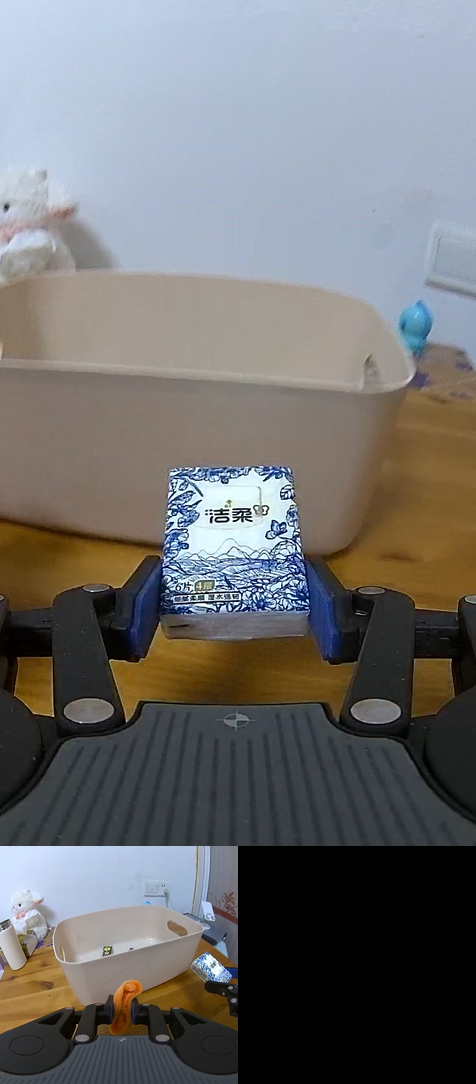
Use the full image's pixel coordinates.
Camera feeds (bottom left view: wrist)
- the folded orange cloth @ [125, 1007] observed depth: 0.13 m
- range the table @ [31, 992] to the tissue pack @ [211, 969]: 0.38 m
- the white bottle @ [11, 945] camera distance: 0.30 m
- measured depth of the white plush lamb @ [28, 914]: 0.41 m
